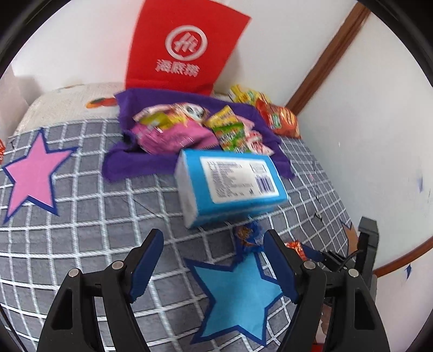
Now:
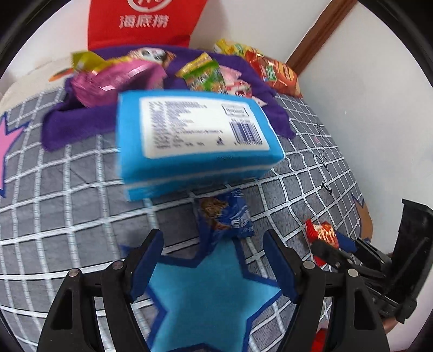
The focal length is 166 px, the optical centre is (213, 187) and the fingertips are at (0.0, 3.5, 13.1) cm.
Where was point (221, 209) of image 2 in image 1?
[248, 233]
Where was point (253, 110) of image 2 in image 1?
[268, 166]
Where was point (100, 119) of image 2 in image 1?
[162, 164]
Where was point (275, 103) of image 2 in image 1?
[280, 151]
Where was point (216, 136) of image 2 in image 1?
[249, 188]
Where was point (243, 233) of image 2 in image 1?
[261, 249]
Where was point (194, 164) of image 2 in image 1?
[238, 206]
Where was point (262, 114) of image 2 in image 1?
[274, 168]
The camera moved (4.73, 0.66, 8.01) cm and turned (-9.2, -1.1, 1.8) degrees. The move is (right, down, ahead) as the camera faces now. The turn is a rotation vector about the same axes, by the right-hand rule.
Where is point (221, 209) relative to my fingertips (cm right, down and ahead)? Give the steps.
Same point in image 1: (248, 233)
Lens distortion: small
Without the rotation = (248, 233) rotated by (9.2, 1.1, -1.8) degrees = (251, 204)
Parallax in x = 251 - 221 = 30 px
Pixels from centre = 251 - 213 = 38 px
Depth = (focal length · move right - pixels from centre · move ahead) / parallax = (166 · 4.73 - 38 · 8.01) / 30 = (785.18 - 304.38) / 30 = 480.8 / 30 = 16.0 cm
Right of the camera = (x - centre x) · depth / focal length = (221 - 213) · 16.0 / 166 = 0.8 cm
Down from the camera = (y - centre y) · depth / focal length = (209 - 187) · 16.0 / 166 = 2.1 cm
Offset = (right, down, depth) - fingertips = (0.8, 2.1, 16.0) - (0.0, 3.5, 13.1) = (0.8, -1.4, 2.9) cm
Between the fingers? no
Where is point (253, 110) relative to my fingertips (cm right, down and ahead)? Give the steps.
Same point in image 1: (268, 166)
Lens distortion: too large to triangulate
Estimated depth ≈ 16.3 cm
Right of the camera ≈ 4.4 cm
Down from the camera ≈ -8.5 cm
Offset = (right, down, depth) - fingertips = (4.4, -8.5, 16.3) - (0.0, 3.5, 13.1) = (4.4, -12.0, 3.2) cm
Between the fingers? no
